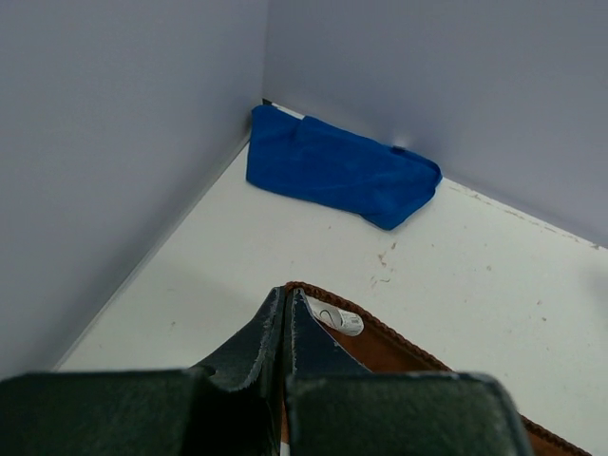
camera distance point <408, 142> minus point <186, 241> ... 14.8 cm
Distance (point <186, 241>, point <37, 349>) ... 21.6 cm
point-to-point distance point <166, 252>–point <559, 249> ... 65.7 cm
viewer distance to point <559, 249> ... 64.9 cm
